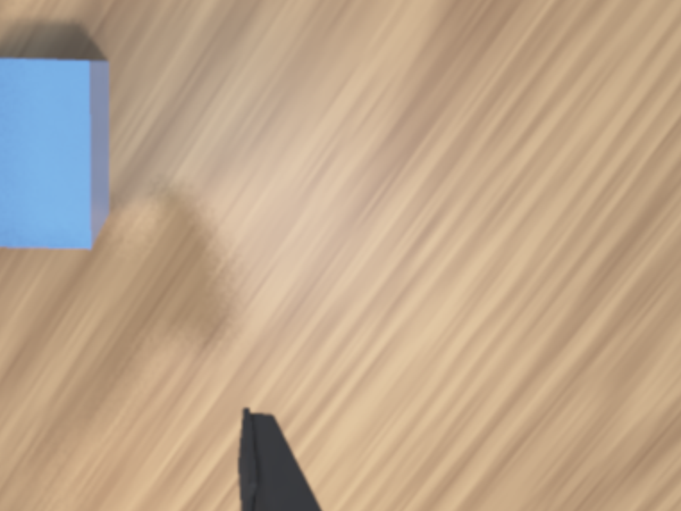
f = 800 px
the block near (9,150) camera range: 19.0 centimetres
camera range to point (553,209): 27.3 centimetres
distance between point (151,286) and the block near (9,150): 7.7 centimetres
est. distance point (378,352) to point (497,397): 4.5 centimetres
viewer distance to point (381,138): 25.7 centimetres
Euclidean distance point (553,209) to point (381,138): 6.1 centimetres
